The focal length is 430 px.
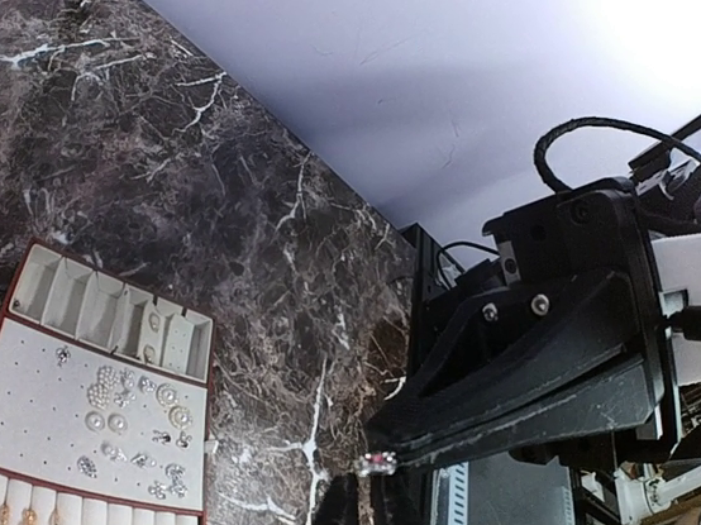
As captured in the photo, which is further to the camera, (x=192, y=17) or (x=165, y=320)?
(x=192, y=17)

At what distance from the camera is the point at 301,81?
63.2 cm

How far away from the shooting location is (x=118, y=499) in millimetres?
202

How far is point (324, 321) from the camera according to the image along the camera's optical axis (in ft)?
1.494

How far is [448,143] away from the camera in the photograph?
670 millimetres

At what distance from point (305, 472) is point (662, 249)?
1.034 ft

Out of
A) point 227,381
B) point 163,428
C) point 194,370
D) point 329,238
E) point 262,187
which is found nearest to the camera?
point 163,428

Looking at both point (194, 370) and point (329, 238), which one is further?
point (329, 238)

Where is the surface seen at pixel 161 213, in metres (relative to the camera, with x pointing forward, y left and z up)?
(0.367, 0.171, 0.044)

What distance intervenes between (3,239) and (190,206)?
0.615ft

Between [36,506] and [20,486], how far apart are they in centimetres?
1.3

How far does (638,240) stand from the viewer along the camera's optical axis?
0.363 ft

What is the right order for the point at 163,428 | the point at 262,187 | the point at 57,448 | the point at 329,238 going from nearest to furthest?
the point at 57,448, the point at 163,428, the point at 262,187, the point at 329,238

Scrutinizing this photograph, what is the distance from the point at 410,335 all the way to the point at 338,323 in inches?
5.28

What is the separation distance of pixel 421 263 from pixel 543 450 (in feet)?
1.820

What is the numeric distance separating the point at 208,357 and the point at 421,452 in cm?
24.6

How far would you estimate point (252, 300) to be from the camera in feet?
1.302

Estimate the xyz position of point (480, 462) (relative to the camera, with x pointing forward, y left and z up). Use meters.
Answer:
(0.519, -0.172, -0.266)

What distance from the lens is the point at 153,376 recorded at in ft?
0.863

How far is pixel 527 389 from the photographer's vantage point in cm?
9.6

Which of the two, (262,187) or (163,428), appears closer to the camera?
(163,428)

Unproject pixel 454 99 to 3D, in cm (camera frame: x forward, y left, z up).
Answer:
(62.2, -16.0, 25.0)

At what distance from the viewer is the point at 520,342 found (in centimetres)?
10.4
